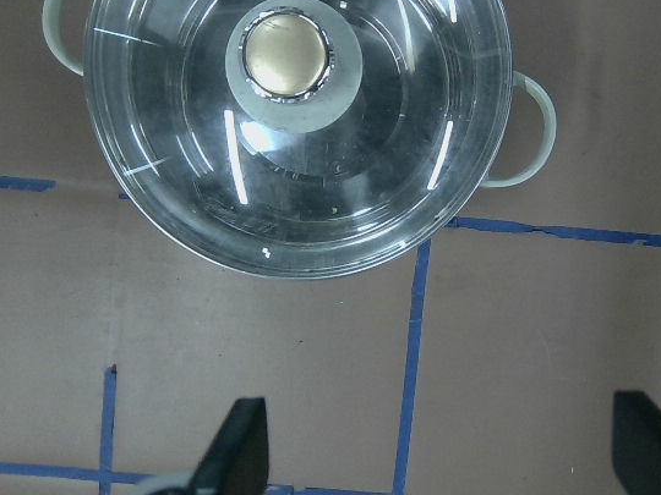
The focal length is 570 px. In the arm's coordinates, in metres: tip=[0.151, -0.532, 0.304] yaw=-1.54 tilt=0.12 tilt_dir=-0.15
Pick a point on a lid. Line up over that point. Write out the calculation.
Lid: at (369, 153)
Going straight down, the gripper lands at: (403, 273)
Offset right in the picture ≈ -0.024 m
Offset up in the picture ≈ 0.095 m
Picture right, in the arm's axes = (cos(yaw), sin(yaw)) = (cos(-1.54), sin(-1.54)) = (0.031, -1.000)
Picture up, in the arm's axes = (-sin(yaw), cos(yaw)) = (1.000, 0.031)
Move = offset right * picture right + offset up * picture up = -0.024 * (0.031, -1.000) + 0.095 * (1.000, 0.031) = (0.094, 0.027) m
New position = tip + move = (0.151, -0.532) + (0.094, 0.027) = (0.245, -0.505) m
Distance to move = sqrt(0.094^2 + 0.027^2) = 0.098 m
Lined up before moving (within 0.02 m)? 0.098 >= 0.02, so no
